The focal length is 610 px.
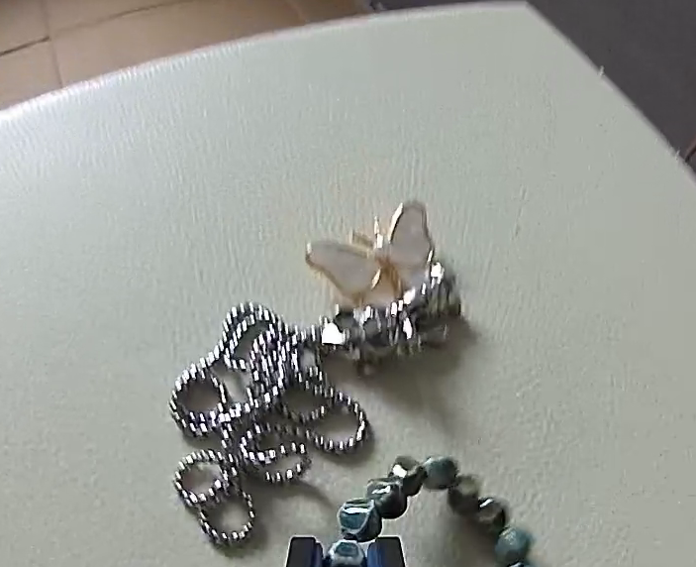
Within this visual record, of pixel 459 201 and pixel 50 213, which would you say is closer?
pixel 50 213

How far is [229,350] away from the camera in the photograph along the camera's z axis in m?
0.160

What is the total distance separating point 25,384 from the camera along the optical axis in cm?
14.7

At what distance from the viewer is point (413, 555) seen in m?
0.139

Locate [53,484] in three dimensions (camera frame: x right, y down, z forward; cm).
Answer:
(-7.4, 4.8, 13.4)

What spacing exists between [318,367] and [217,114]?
10.5 centimetres

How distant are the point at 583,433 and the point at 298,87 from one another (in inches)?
6.22

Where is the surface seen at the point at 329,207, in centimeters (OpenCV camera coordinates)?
(-0.6, -2.4, 19.4)

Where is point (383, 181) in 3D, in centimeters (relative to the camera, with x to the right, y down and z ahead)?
(1.2, -3.4, 20.4)

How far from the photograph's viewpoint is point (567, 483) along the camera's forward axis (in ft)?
0.508

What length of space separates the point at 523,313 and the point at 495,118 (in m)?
0.090

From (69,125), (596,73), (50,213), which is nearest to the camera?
(50,213)

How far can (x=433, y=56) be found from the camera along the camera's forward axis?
249mm

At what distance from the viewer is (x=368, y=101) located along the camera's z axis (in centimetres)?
22.6

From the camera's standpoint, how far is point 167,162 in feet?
0.643

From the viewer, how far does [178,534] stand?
0.133 meters

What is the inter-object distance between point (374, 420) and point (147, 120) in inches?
5.23

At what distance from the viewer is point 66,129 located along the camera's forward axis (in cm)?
20.0

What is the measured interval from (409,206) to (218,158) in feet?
0.216

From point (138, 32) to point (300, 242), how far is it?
0.946 m

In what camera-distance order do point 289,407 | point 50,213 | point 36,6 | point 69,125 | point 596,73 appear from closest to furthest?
point 289,407
point 50,213
point 69,125
point 596,73
point 36,6

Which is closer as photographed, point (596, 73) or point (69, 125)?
point (69, 125)

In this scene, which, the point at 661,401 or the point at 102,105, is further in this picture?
the point at 102,105
